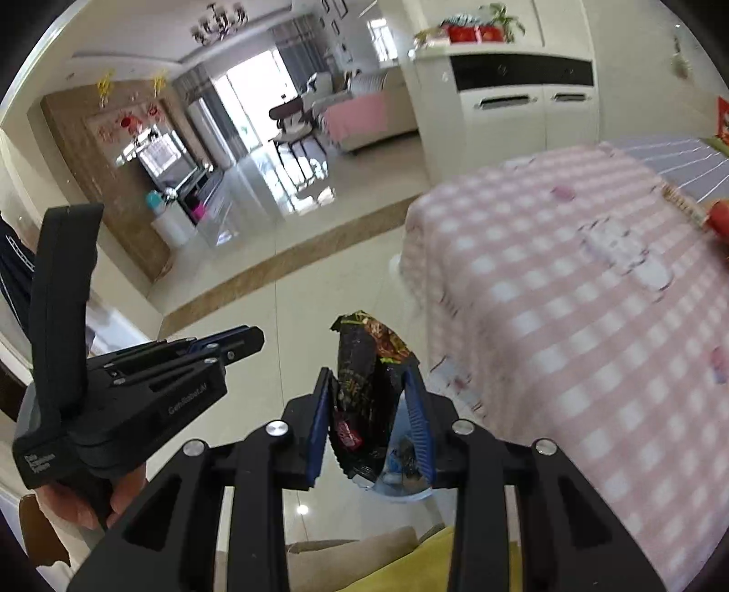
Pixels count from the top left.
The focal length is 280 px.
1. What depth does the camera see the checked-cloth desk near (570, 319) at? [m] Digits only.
0.123
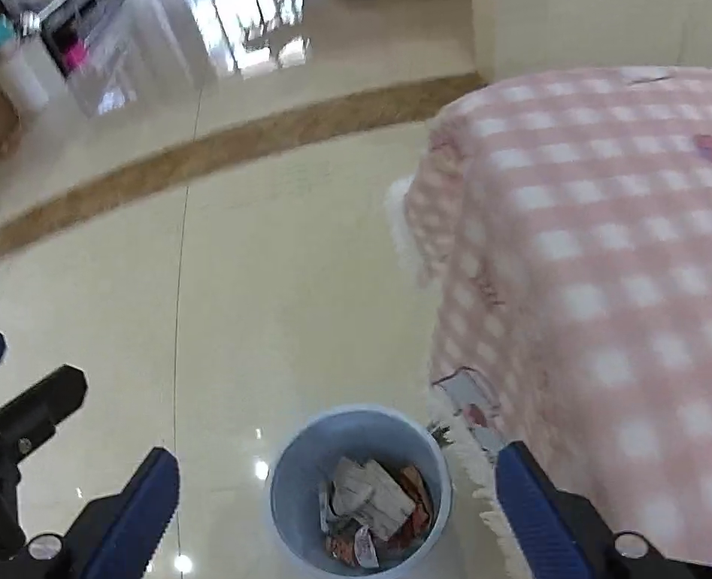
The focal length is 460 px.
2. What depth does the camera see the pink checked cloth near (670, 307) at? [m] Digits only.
0.136
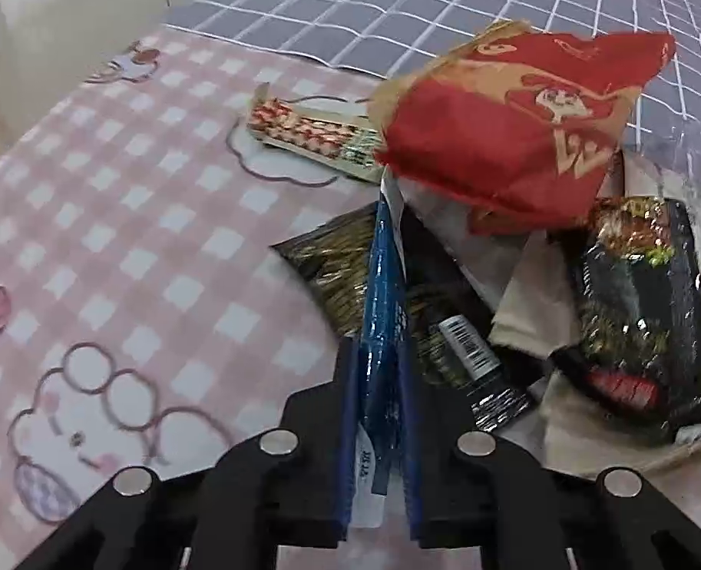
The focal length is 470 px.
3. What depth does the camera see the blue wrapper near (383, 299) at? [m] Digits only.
0.127
